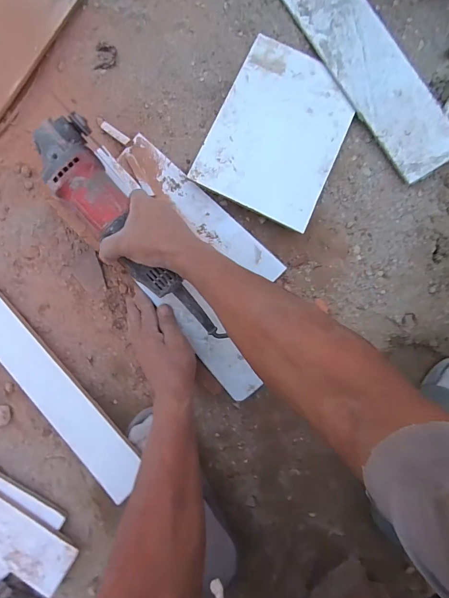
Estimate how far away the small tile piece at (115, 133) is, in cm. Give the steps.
Edges: (100, 123), (129, 143)
True size: about 5.4 cm
Size in the image = sqrt((129 - 100)^2 + (143 - 123)^2) = 35 px
Focal length: about 350 px
Depth = focal length * true size / size in the image = 350 * 5.4 / 35 = 54.0 cm
